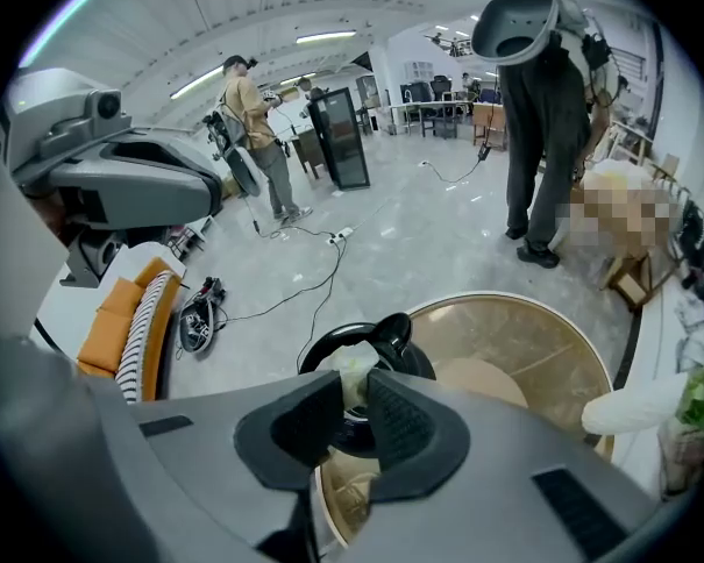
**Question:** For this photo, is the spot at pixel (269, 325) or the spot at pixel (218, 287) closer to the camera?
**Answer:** the spot at pixel (269, 325)

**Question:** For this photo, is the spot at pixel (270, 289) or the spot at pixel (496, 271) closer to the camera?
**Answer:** the spot at pixel (496, 271)

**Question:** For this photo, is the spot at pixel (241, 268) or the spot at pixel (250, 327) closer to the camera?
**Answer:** the spot at pixel (250, 327)

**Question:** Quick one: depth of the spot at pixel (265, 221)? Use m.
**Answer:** about 2.03 metres

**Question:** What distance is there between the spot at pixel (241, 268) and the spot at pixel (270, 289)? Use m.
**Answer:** about 0.58 metres

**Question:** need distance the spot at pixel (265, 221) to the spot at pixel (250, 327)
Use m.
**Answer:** about 1.51 metres

